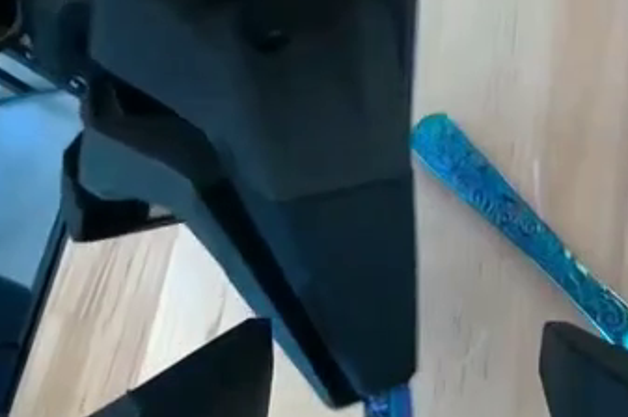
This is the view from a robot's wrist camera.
Prompt: Need depth of the blue knife at column 442, row 146 from the camera.
(A) 10 cm (B) 23 cm
Response: B

Prompt: Vertical offset of the blue knife at column 442, row 146 w.r.t. gripper axis, end-effector frame. Answer in centimetres. A rough figure will do.
Response: 1 cm up

Prompt: Right or left: which way to slide the gripper toward the blue knife at column 442, row 146?
(A) left (B) right
Response: B

